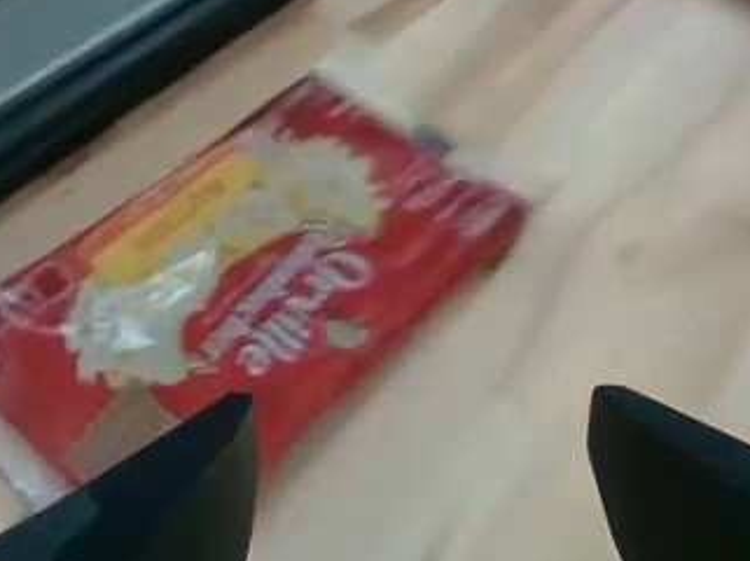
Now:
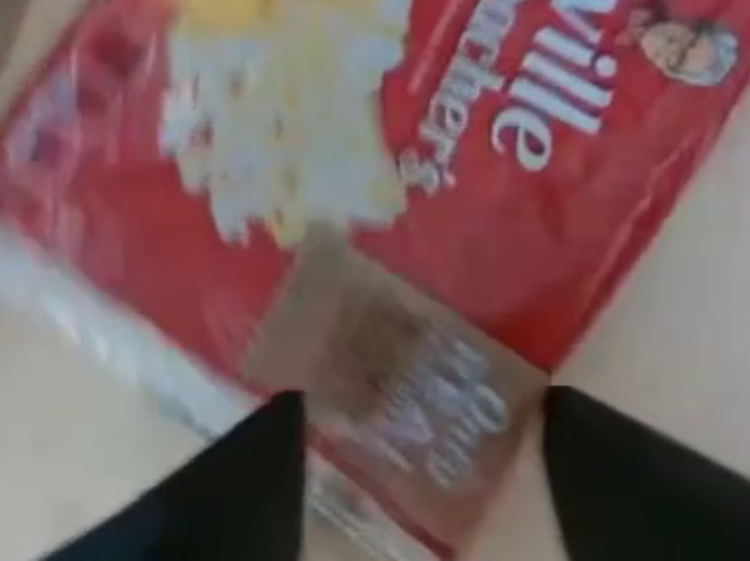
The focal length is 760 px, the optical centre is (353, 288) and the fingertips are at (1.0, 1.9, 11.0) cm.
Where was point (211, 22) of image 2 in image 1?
[108, 279]
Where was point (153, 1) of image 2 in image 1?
[80, 263]
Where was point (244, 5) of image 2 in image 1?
[128, 275]
